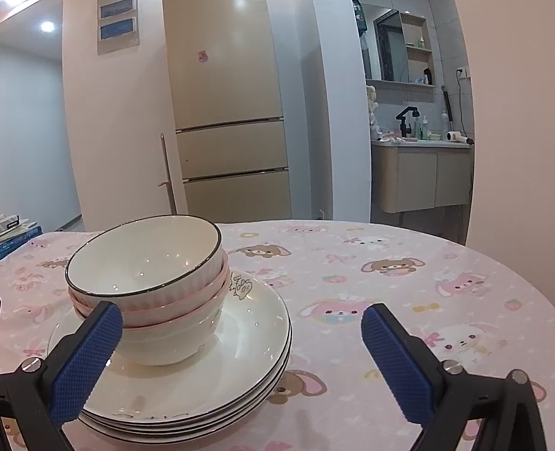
Question: What's the camera's distance to the spot at (140, 105) in cm? Just the number.
Answer: 160.1

Question: What's the as-the-crow-flies distance from the spot at (277, 407) to the spot at (34, 343) in cm? Just the number.
Answer: 27.4

Question: Let me know whether the spot at (386, 408) is farther from the camera than 7.6 cm.
Answer: Yes

Question: Does the spot at (34, 343) sit beyond the 10 cm mark from the camera?
Answer: Yes

Question: Camera distance of the spot at (145, 50) in cm? Just the number.
Answer: 148.9

Question: For this image, is the spot at (277, 407) less than 10 cm away from the camera?
Answer: No

